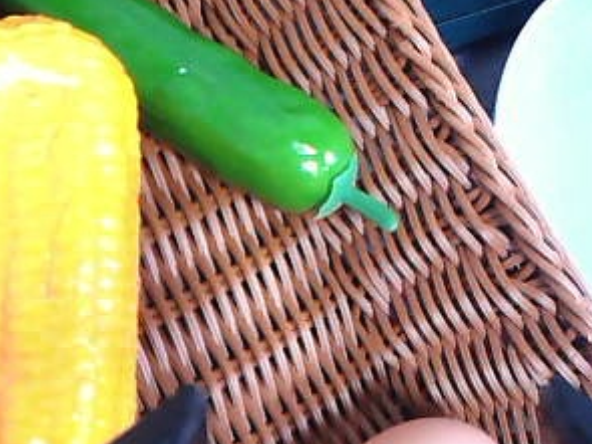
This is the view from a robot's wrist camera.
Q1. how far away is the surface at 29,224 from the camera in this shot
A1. It's about 8.0 inches away.

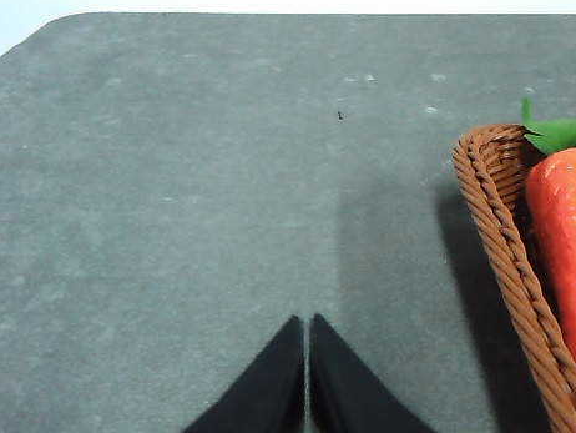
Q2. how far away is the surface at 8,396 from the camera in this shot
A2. It's about 10.1 inches away.

